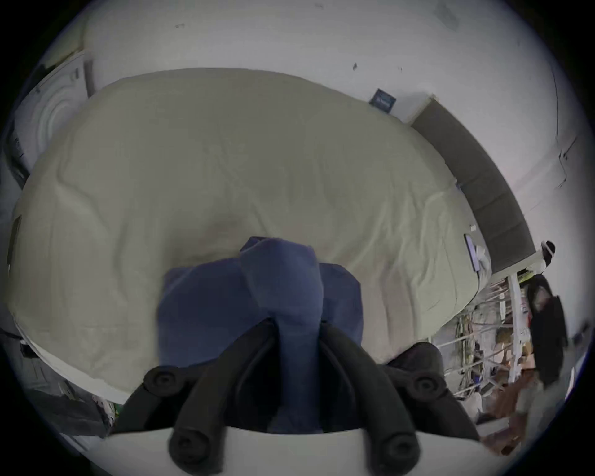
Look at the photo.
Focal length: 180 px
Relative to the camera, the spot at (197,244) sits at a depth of 20.0 cm.
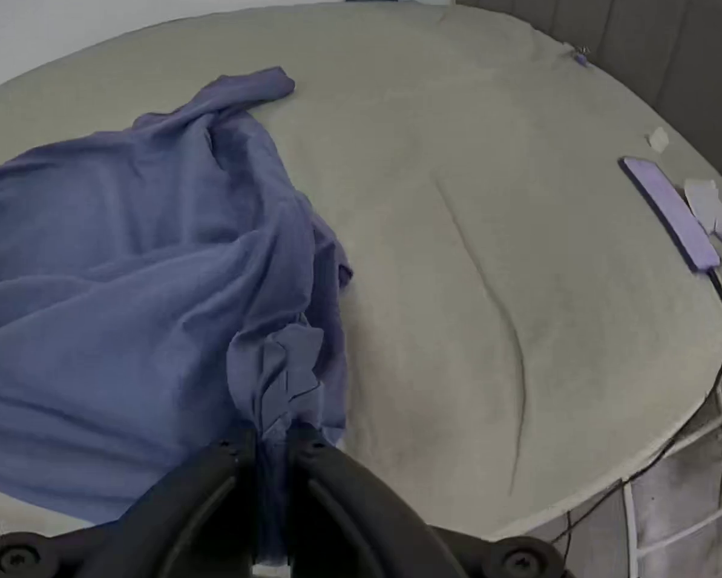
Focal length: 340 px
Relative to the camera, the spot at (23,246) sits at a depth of 17.8 cm.
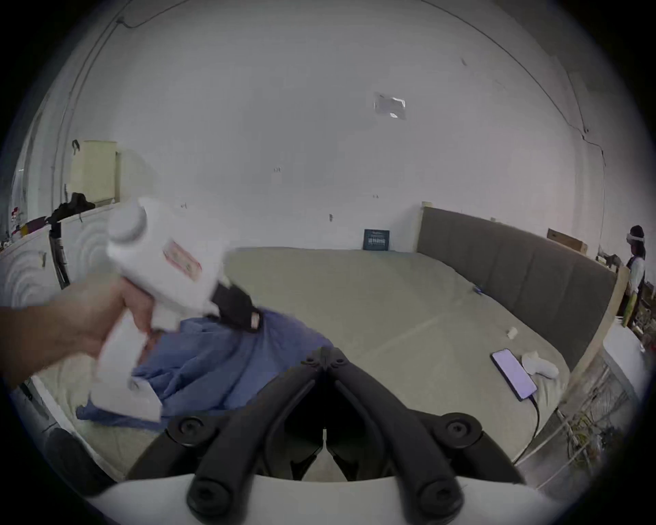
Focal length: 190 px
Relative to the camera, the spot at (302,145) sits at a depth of 101.0 cm.
